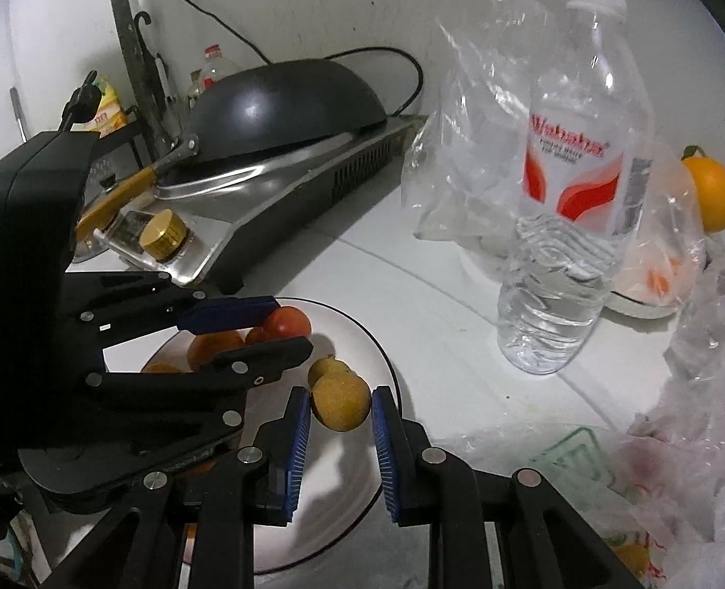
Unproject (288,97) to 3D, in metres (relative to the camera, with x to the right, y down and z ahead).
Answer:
(-0.078, -0.222, 0.299)

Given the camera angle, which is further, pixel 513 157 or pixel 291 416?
pixel 513 157

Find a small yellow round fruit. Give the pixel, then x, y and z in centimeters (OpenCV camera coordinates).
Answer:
[342,401], at (-0.9, 4.7, 13.4)

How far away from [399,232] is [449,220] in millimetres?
55

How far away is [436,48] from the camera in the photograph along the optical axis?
36.0cm

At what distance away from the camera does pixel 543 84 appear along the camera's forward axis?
99 millimetres

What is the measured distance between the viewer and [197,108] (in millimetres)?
315

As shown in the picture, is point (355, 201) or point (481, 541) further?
point (355, 201)

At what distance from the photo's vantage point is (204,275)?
0.648ft

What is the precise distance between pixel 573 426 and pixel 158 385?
0.708 ft

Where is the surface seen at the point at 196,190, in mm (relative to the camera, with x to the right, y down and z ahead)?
(-166, -108, 277)

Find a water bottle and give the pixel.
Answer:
(571, 207)

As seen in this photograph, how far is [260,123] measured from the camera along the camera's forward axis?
0.967 feet

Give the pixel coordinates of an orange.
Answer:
[714,194]

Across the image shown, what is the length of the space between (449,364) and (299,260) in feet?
0.578

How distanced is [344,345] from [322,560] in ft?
0.407

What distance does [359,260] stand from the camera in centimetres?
29.2

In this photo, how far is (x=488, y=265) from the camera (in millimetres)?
268

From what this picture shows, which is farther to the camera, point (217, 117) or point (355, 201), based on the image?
point (355, 201)

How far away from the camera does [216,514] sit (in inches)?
2.00
